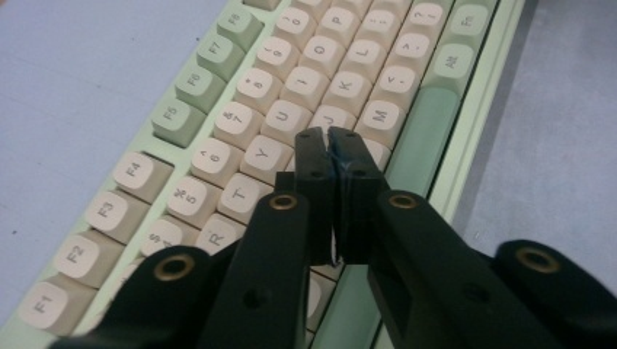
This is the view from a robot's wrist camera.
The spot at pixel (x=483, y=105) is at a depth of 13.2 cm.
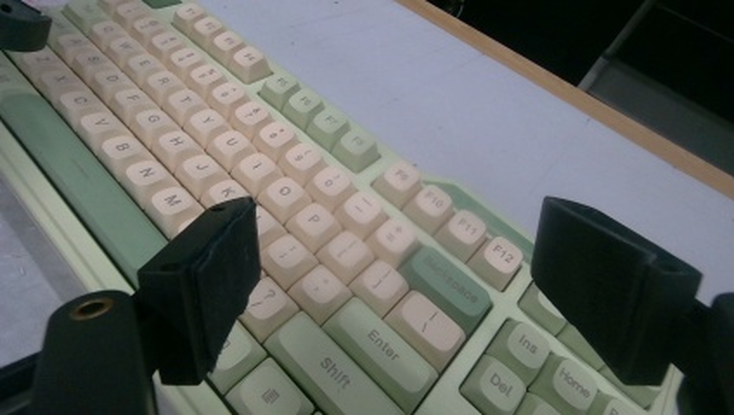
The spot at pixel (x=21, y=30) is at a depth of 13.1 cm.
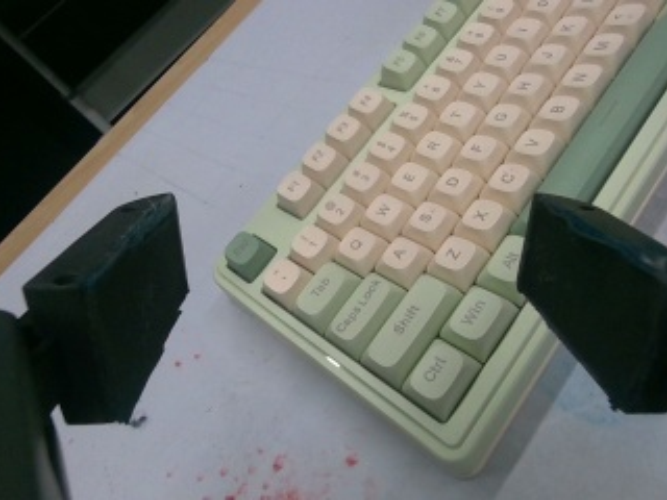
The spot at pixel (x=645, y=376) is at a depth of 7.2 cm.
